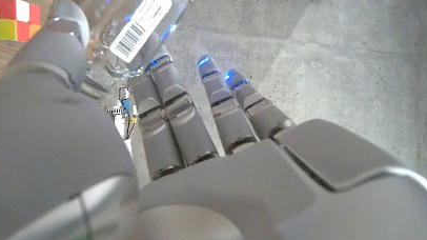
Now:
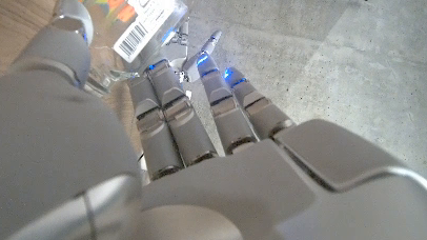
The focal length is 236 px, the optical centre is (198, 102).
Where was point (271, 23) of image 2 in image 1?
[236, 25]
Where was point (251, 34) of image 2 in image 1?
[217, 37]
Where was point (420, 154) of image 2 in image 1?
[389, 140]
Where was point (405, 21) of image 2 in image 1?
[366, 13]
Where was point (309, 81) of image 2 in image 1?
[277, 79]
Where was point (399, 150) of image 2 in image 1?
[368, 138]
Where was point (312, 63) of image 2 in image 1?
[279, 61]
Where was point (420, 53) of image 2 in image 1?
[382, 42]
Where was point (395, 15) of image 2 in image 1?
[357, 7]
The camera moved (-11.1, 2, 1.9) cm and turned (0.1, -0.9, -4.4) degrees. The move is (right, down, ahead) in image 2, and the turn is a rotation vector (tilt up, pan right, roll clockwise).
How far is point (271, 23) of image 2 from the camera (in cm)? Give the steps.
In image 1: (236, 25)
Lens distortion: small, but non-square pixels can throw off triangulation
Depth by eye ≈ 102.3 cm
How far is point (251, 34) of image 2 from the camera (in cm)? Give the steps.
In image 1: (217, 37)
Lens distortion: small, but non-square pixels can throw off triangulation
Depth by eye ≈ 101.4 cm
